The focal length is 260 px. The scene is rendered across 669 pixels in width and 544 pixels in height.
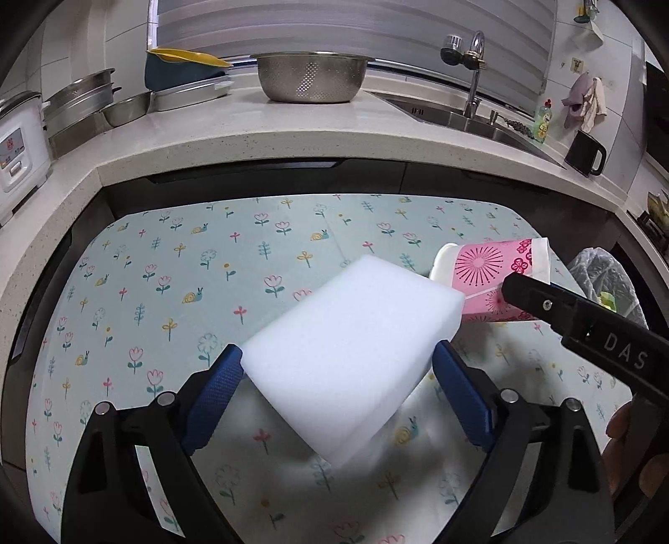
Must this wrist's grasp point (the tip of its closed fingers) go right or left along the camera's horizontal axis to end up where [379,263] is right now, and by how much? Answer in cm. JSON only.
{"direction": "right", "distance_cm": 2.6}

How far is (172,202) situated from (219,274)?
20.2 cm

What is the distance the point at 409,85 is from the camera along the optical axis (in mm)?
712

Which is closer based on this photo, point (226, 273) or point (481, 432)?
point (481, 432)

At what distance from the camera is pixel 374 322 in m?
0.118

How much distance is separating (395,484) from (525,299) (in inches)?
5.05

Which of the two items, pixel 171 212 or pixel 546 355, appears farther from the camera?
pixel 171 212

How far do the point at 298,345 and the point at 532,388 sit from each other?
0.193m

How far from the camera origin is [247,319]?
18.5 cm

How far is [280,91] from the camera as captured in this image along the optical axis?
1.358 ft

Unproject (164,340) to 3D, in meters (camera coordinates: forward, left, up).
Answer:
(0.164, 0.134, -0.054)

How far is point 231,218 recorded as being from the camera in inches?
10.72

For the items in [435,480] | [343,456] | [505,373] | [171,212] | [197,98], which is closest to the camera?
[343,456]

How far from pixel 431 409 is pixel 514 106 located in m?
1.358

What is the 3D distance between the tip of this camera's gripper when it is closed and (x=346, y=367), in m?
0.029

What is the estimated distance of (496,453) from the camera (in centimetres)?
4.5

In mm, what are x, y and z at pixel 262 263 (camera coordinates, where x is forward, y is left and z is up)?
(226, 65, 7)

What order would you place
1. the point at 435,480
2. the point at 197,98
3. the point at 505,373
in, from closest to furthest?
the point at 435,480, the point at 505,373, the point at 197,98

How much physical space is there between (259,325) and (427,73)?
1038 millimetres

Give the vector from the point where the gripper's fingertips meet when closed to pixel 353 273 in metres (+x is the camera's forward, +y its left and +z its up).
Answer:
(0.012, -0.011, 0.034)

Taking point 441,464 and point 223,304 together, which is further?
point 223,304

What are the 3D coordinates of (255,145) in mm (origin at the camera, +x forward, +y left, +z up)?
(298, 105, 166)

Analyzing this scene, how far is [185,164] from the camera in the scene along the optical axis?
28.9 centimetres

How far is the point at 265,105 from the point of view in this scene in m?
0.416

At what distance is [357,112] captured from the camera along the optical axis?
404 millimetres

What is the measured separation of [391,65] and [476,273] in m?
0.926

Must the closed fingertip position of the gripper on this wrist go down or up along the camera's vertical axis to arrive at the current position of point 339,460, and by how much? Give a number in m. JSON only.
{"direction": "down", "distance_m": 0.044}
